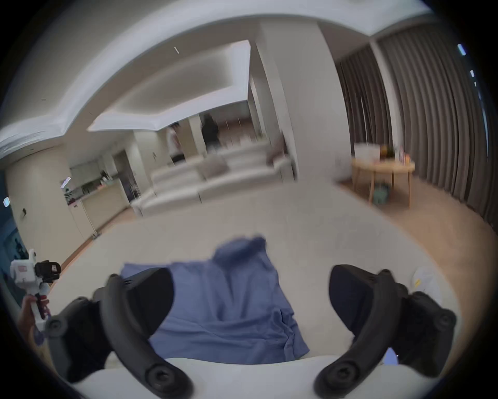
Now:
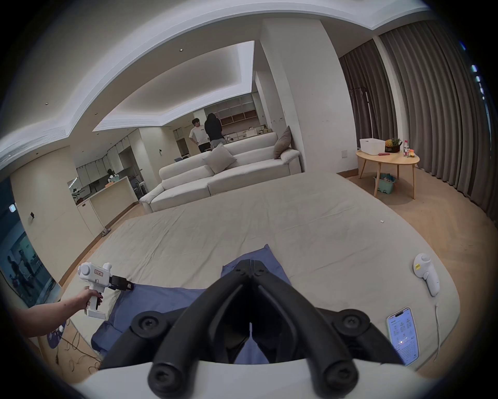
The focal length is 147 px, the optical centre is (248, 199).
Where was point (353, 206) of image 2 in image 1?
[348, 215]
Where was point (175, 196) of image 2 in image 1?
[166, 202]
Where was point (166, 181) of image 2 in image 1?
[157, 186]
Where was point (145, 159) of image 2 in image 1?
[138, 162]
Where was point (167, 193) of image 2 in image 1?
[158, 198]
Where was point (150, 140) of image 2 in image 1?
[144, 144]
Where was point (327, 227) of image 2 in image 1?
[319, 239]
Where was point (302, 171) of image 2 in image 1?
[294, 178]
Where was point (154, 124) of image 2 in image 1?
[149, 127]
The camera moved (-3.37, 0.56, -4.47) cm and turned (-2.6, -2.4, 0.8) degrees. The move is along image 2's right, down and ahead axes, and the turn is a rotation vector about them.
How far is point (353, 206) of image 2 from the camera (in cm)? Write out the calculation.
Match in image 1: (348, 215)
Lens distortion: too large to triangulate
Depth by eye ≈ 50.8 cm
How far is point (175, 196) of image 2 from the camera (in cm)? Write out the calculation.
Match in image 1: (166, 202)
Lens distortion: too large to triangulate
Depth by eye ≈ 207.5 cm
